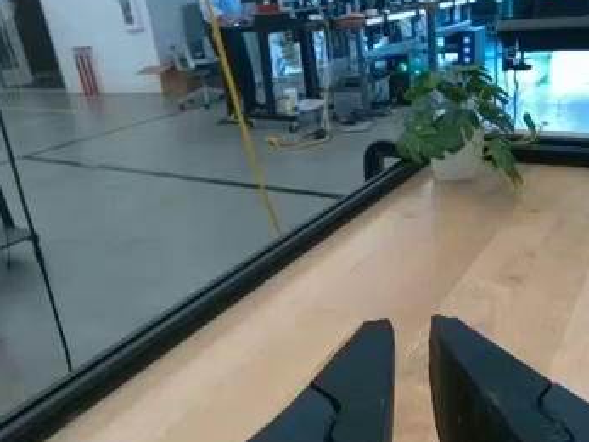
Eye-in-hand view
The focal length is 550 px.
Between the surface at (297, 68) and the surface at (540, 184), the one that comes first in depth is the surface at (540, 184).
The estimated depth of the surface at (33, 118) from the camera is 5.40 m.
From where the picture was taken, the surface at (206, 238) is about 2.72 m away.
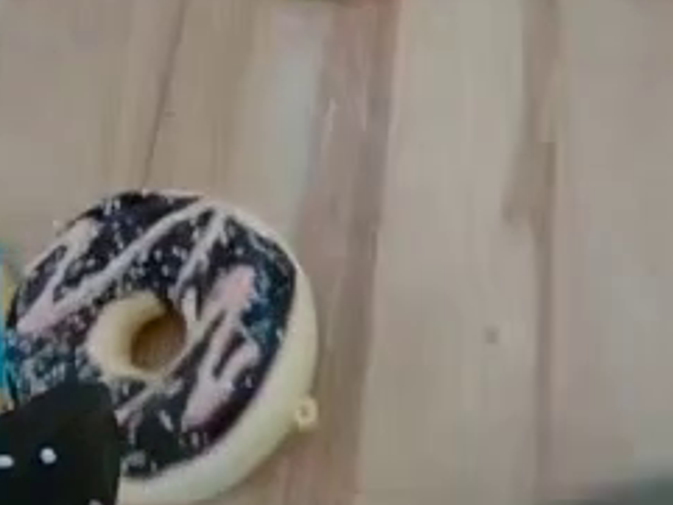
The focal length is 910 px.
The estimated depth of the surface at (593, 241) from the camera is 0.24 m.
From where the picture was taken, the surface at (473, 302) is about 0.24 m away.
